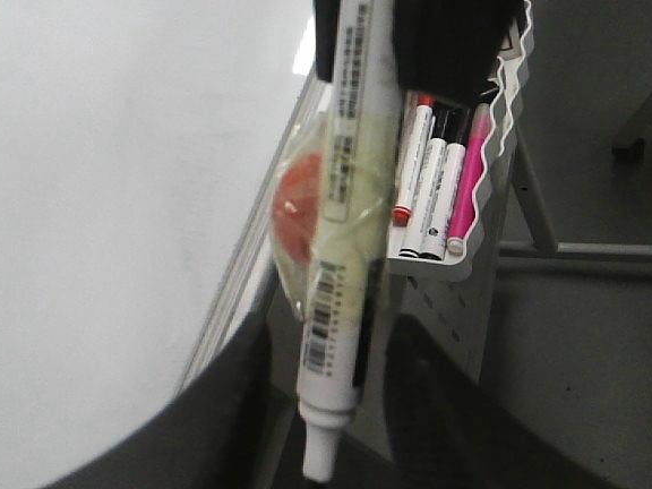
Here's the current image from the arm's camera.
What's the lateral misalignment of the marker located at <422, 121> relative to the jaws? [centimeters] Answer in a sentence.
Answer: The lateral offset of the marker located at <422, 121> from the gripper fingertips is 8 cm to the right.
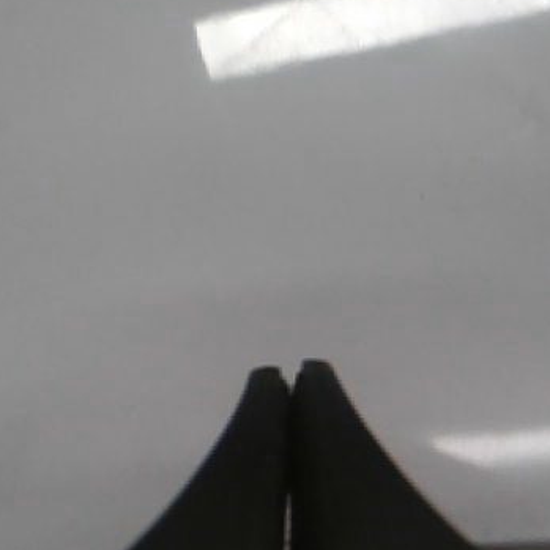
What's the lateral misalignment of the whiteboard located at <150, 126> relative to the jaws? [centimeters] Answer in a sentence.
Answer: The lateral offset of the whiteboard located at <150, 126> from the gripper fingertips is 5 cm to the left.
